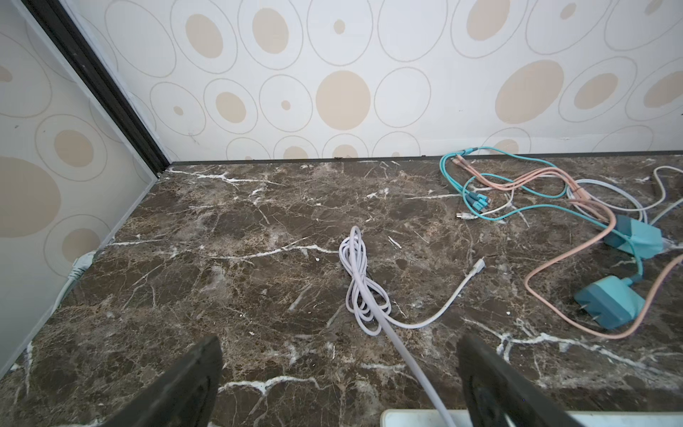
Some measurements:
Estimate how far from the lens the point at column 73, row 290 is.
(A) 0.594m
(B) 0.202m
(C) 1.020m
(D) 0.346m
D

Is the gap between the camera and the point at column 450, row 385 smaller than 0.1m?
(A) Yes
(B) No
B

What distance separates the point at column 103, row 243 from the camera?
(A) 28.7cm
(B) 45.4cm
B

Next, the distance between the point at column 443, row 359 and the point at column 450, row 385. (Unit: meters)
0.023m

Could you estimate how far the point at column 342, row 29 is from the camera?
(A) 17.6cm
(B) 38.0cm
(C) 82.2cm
B

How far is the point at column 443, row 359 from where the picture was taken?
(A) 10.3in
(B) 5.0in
A

